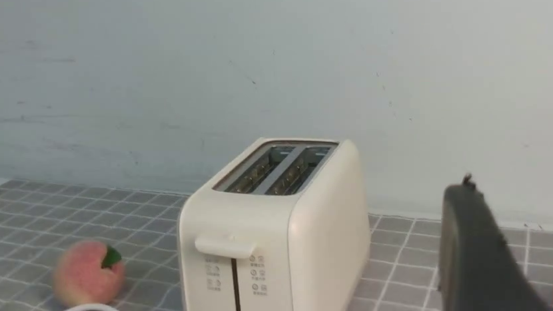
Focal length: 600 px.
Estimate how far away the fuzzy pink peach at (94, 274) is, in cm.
65.1
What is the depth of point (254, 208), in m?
0.530
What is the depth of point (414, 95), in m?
0.815
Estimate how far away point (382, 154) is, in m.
0.855
